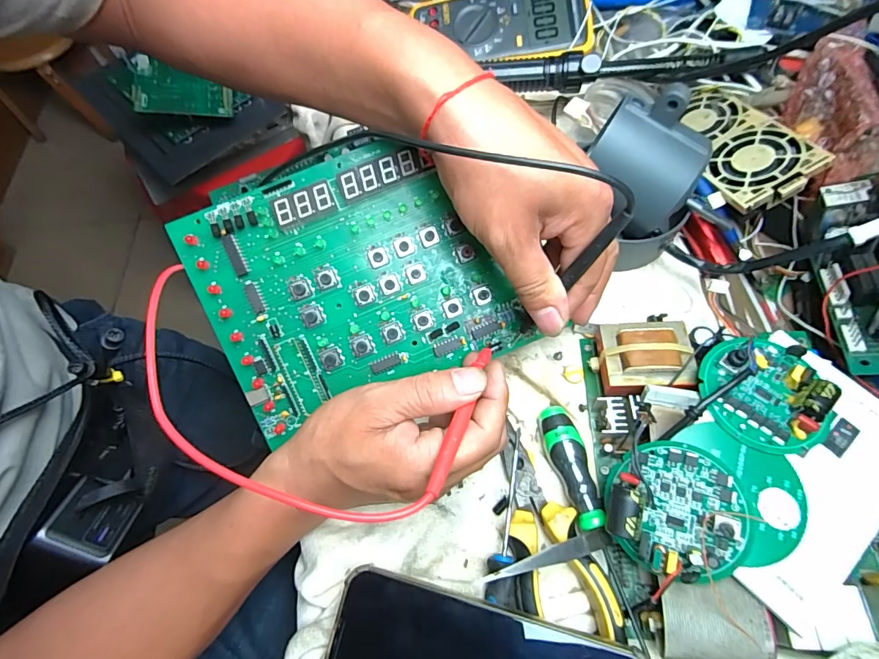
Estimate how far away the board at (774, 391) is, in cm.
25.6
